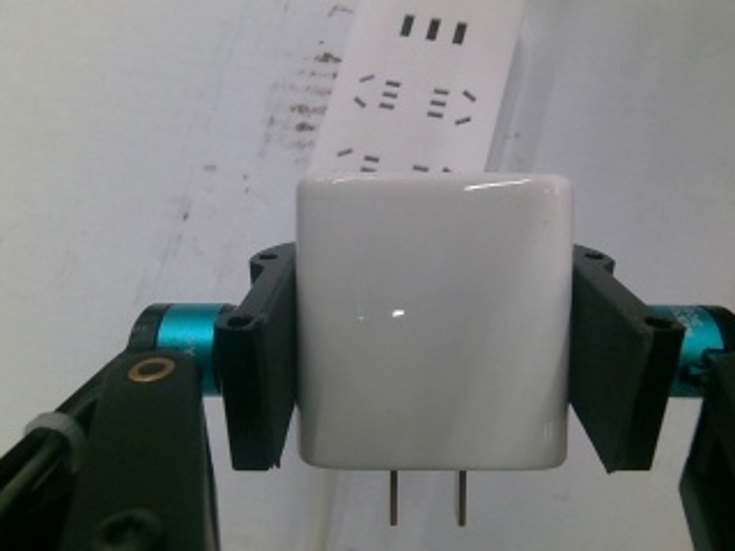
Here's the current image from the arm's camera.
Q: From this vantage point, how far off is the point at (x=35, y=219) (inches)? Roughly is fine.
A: Roughly 12 inches.
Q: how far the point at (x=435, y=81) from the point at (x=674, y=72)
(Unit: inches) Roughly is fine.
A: Roughly 5 inches.
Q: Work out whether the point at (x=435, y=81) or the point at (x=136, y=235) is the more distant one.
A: The point at (x=136, y=235).
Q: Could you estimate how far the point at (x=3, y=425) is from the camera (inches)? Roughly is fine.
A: Roughly 11 inches.
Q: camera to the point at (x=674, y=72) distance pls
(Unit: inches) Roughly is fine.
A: Roughly 10 inches.
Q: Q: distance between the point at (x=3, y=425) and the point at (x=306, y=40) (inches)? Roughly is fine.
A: Roughly 11 inches.
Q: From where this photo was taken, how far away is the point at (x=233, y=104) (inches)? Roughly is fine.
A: Roughly 12 inches.
